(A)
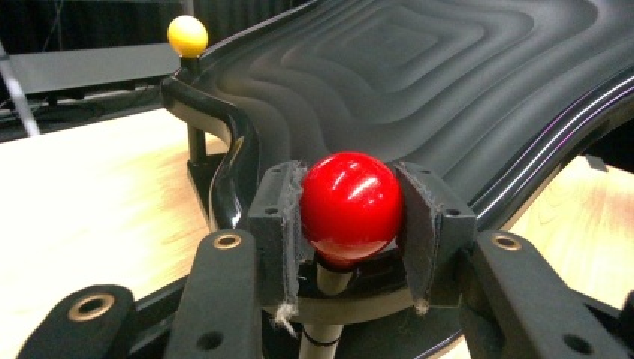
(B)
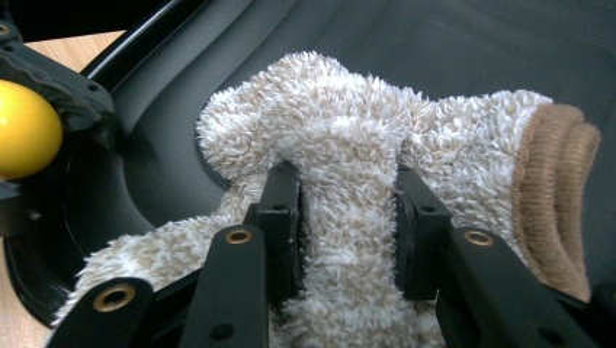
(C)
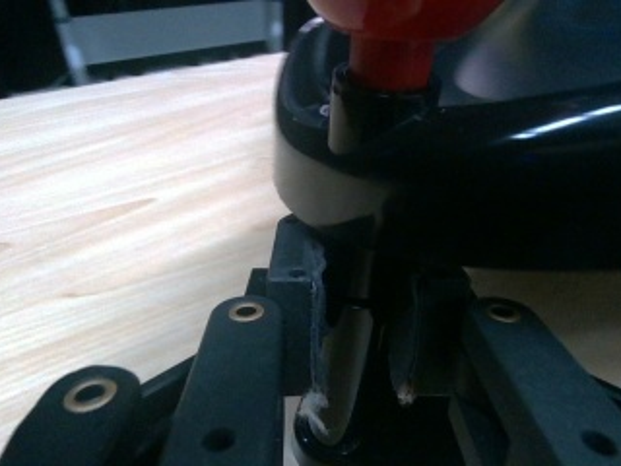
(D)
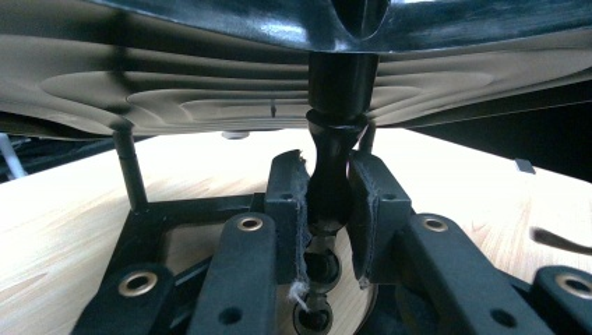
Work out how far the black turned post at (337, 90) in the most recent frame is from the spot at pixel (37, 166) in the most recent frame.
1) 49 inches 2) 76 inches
2)

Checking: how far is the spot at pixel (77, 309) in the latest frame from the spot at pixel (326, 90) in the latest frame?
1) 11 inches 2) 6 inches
1)

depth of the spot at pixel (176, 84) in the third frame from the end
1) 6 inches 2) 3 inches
1)

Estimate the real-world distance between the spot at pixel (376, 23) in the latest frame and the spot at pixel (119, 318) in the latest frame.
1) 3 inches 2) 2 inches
1)

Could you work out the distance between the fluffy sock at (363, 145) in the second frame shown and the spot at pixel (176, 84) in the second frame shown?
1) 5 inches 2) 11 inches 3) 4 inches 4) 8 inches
3)

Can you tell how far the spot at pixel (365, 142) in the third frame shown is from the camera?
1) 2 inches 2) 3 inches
2)

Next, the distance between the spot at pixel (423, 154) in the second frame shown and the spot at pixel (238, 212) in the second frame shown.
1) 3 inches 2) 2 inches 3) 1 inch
1)

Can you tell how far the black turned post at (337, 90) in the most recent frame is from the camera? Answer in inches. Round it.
3 inches

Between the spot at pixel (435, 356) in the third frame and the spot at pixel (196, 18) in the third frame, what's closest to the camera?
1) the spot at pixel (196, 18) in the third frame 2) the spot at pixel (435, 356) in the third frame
2)

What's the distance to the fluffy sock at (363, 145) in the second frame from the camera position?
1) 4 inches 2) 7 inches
1)

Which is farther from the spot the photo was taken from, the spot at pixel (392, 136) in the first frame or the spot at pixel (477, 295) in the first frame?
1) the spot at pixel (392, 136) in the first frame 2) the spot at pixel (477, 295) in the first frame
1)

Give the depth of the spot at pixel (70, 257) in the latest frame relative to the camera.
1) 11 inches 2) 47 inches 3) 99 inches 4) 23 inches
1)

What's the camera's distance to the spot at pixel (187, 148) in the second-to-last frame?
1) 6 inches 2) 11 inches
2)

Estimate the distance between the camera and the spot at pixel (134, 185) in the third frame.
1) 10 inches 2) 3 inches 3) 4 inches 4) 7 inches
1)

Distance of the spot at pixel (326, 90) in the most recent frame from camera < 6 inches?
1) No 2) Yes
2)

